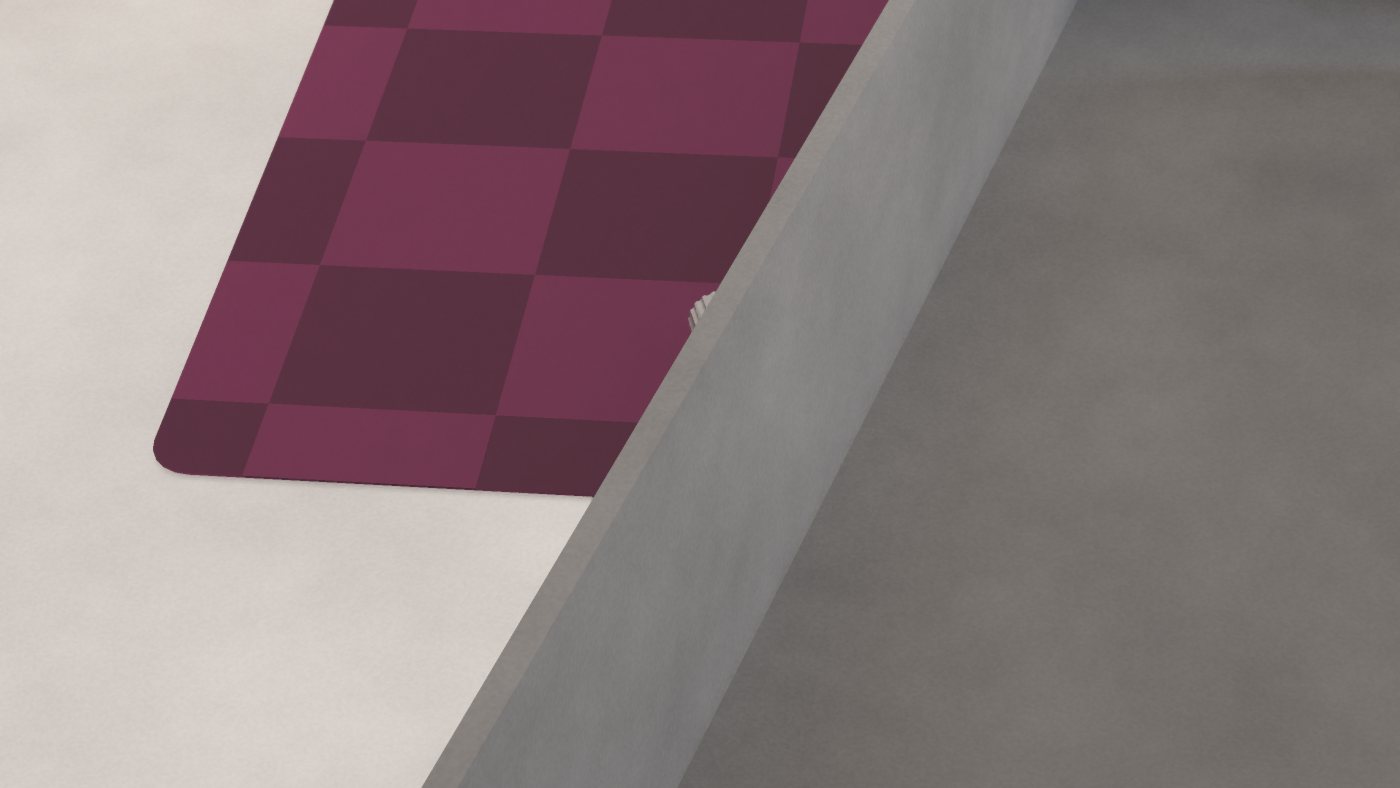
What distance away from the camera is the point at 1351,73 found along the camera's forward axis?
25.58 inches

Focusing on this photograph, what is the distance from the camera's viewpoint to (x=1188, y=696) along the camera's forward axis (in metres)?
0.510

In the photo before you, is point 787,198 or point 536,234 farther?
point 536,234

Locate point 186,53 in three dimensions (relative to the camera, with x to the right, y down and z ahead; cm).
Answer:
(-11.3, -7.5, 67.9)

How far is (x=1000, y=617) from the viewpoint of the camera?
52.6 cm

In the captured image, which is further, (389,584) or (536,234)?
(536,234)

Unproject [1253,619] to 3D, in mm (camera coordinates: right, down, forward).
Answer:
(94, 38, 523)

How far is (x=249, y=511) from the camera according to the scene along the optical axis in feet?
1.836

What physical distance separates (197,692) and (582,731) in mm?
104

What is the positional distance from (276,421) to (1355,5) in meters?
0.256

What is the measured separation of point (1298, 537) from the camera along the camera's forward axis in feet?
1.767

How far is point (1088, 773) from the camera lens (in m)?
0.497

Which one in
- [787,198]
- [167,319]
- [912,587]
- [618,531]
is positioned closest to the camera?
[618,531]

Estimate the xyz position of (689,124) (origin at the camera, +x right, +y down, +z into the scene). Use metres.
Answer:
(-0.002, -0.057, 0.649)

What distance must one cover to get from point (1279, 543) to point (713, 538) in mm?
110

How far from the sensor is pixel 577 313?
60.1 cm

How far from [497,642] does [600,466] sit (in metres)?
0.048

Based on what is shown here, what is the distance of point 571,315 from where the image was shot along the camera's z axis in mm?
600

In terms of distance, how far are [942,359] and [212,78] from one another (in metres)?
0.187

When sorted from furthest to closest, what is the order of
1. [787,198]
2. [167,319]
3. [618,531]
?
[167,319] → [787,198] → [618,531]

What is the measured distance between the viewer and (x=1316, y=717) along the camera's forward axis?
50.5cm

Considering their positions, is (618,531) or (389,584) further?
(389,584)

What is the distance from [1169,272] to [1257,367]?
3.3 centimetres
